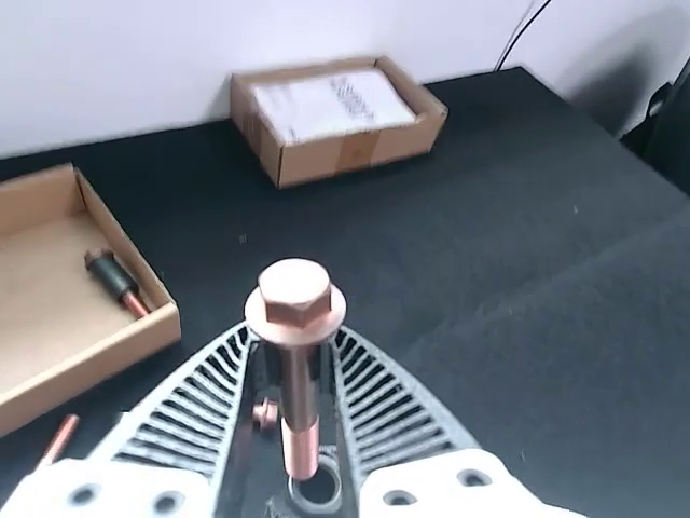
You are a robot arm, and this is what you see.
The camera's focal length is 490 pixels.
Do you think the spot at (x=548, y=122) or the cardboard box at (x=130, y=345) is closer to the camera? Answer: the cardboard box at (x=130, y=345)
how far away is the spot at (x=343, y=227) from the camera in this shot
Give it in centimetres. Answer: 40.8 cm
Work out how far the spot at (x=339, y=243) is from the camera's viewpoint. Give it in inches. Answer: 15.6 in
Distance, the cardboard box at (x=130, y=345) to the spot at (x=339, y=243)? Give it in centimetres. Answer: 17.2 cm
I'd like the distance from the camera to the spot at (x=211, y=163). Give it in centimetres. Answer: 42.5 cm
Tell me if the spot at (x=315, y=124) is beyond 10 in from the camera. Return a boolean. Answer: true
